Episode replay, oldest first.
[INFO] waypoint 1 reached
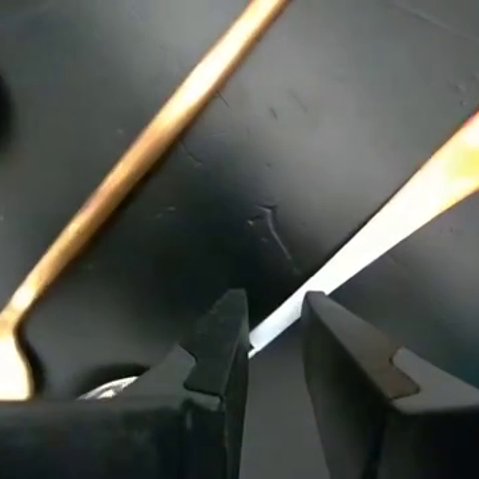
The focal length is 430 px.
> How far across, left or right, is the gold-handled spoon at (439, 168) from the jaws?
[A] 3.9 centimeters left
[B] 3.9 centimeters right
[B]
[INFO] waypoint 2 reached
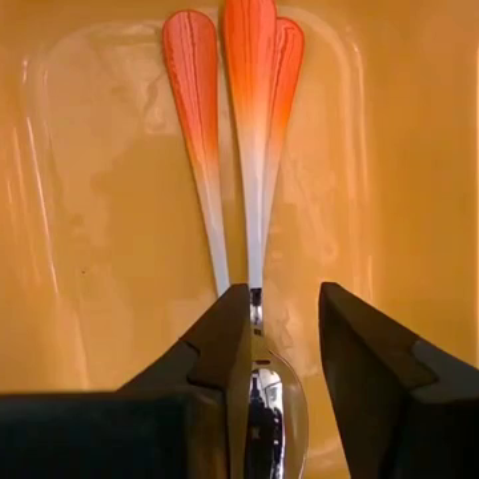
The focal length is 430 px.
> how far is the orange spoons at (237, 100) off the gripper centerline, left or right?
1.1 centimeters left.
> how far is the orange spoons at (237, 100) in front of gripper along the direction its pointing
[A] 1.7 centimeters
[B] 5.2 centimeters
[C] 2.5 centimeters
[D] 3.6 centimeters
[B]
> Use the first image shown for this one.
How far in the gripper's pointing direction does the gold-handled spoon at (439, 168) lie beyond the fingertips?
1.0 centimeters.
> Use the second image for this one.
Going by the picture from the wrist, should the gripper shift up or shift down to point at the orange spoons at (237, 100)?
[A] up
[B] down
[A]
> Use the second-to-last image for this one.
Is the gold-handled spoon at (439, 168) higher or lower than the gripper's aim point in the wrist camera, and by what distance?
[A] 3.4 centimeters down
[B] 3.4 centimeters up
[B]
